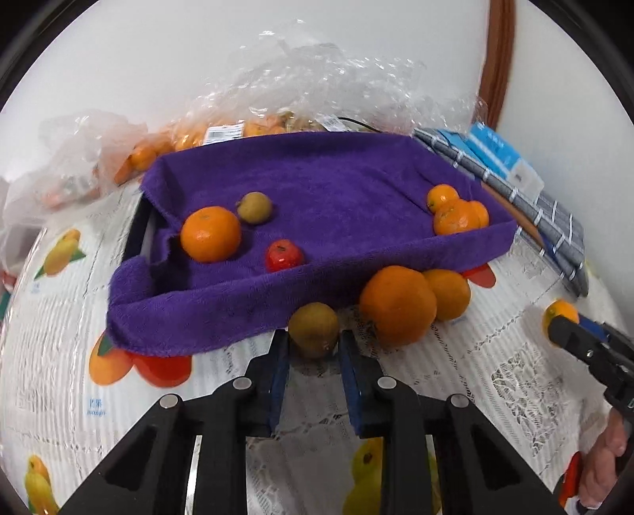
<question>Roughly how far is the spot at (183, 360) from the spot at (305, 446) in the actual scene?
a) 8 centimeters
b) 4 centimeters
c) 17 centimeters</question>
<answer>a</answer>
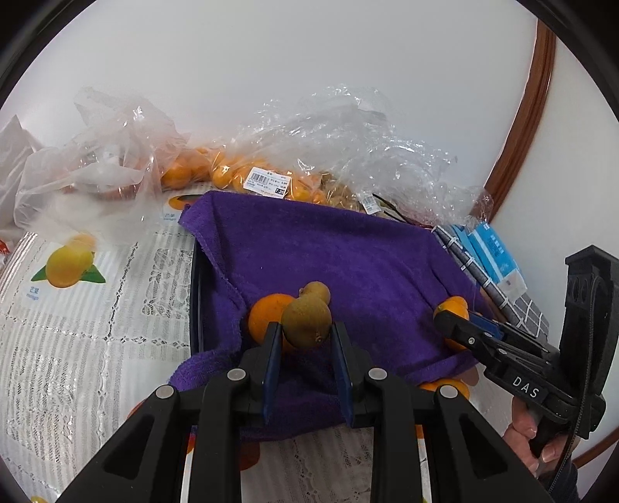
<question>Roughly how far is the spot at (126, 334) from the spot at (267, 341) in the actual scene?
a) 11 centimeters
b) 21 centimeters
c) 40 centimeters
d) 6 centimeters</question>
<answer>a</answer>
